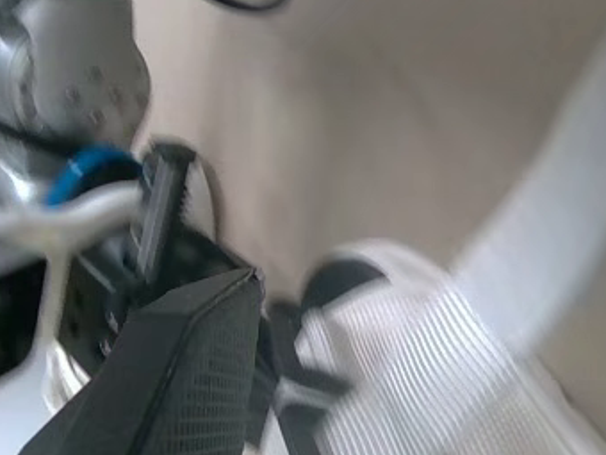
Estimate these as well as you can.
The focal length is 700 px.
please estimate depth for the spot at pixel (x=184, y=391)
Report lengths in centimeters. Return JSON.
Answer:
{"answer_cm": 7.1}
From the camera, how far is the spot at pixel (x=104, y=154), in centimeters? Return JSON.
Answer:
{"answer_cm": 28.2}
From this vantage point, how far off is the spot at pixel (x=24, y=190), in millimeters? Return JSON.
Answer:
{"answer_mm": 286}
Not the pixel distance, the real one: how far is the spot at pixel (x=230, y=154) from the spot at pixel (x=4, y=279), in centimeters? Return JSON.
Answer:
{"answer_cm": 20.0}
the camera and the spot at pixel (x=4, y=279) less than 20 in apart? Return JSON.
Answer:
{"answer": true}
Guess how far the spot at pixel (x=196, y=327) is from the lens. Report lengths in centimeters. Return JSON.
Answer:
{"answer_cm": 7.7}
